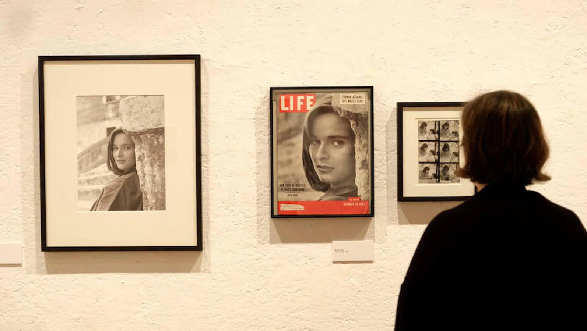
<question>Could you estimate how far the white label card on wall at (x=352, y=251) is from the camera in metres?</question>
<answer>2.2</answer>
